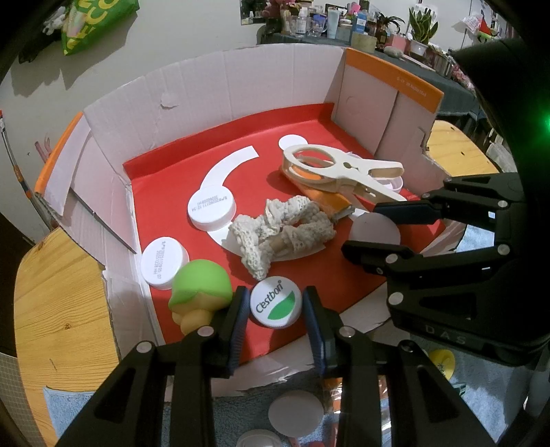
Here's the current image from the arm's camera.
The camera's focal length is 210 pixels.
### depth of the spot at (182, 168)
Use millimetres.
About 192 mm

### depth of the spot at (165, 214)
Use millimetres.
About 168 mm

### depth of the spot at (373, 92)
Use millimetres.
About 166 mm

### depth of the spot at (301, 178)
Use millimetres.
About 164 mm

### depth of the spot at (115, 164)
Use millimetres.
About 153 mm

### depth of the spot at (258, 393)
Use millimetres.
About 104 mm

